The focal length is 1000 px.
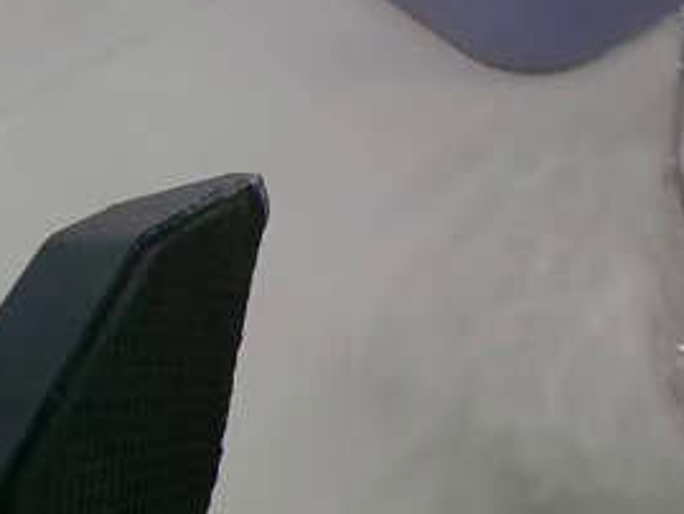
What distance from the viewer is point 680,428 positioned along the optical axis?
0.821 feet

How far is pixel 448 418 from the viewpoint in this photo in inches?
10.18

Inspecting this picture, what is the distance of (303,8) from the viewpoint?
377 mm

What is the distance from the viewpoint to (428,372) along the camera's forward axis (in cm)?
26.8

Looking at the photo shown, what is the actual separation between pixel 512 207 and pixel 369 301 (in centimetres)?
5.3

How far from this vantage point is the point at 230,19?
377 millimetres

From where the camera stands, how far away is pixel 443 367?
268 millimetres

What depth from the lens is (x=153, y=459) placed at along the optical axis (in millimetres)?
77

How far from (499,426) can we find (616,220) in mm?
78

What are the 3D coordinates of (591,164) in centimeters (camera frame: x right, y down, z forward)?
(7.9, -2.9, 31.0)

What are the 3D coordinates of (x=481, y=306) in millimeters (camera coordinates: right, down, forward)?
(39, 14, 279)

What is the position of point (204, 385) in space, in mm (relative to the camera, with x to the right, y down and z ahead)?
(-11, 10, 86)

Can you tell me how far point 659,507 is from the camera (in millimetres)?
238

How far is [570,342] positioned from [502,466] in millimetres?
41

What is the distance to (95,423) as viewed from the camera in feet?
0.23

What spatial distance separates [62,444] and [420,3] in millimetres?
310

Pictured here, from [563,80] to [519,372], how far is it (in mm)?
119
